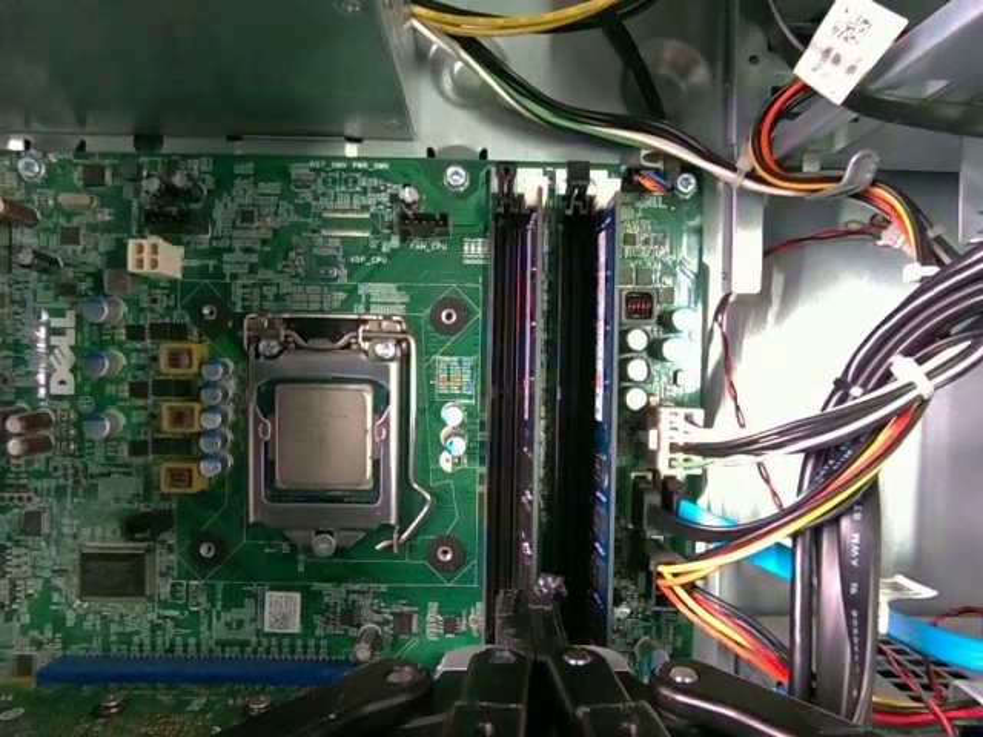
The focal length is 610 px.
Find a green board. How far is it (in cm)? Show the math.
Position in the image: (278, 234)
Edge pixels: (244, 157), (244, 654)
Apparent span = 654 − 157 = 497 px
Physical span ≈ 15.7 cm
Depth = focal length × physical span ÷ apparent span = 610 × 15.7 ÷ 497 = 19.3 cm
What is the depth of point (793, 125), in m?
0.16
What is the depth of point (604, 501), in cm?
17.0
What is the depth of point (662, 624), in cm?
19.4
